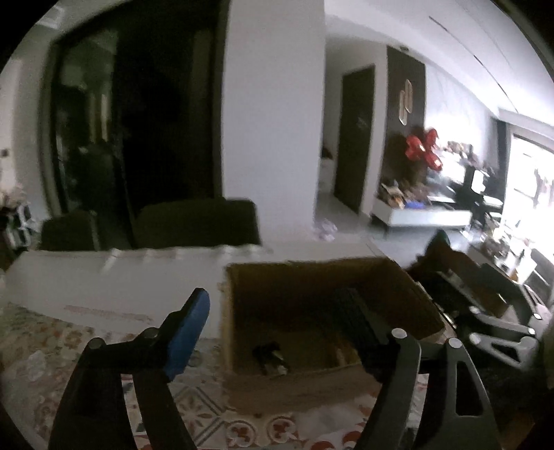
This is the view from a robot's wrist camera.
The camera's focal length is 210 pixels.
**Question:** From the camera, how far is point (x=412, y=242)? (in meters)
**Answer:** Roughly 2.11 meters

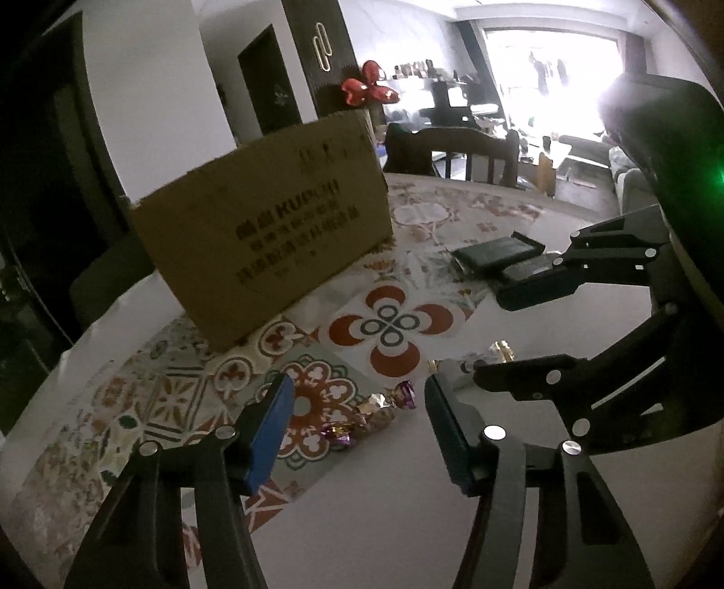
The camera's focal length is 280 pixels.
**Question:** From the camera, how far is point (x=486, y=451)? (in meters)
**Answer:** Roughly 0.06 meters

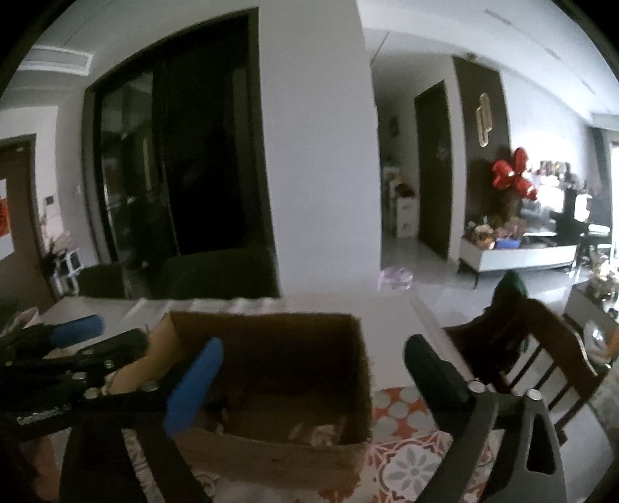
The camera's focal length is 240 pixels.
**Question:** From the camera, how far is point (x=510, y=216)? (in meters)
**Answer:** Roughly 1.79 meters

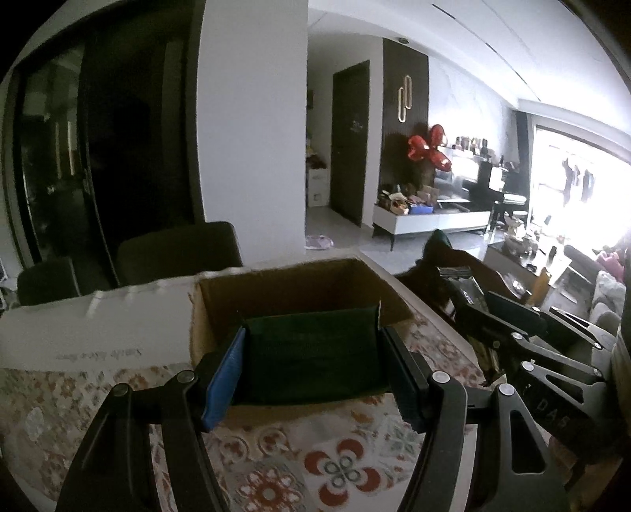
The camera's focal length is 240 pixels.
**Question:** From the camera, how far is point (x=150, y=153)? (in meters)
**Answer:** Roughly 1.05 meters

